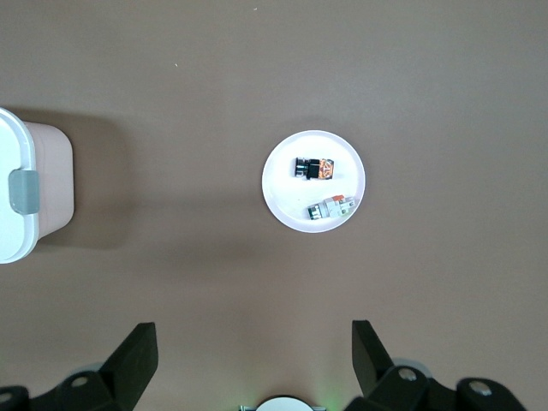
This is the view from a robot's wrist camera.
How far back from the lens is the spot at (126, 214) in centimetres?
around 64.4 centimeters
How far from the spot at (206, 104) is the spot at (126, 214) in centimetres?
around 26.4 centimeters
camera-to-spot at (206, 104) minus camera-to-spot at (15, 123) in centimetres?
around 12.7 centimeters
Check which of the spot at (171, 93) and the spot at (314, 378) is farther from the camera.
the spot at (314, 378)
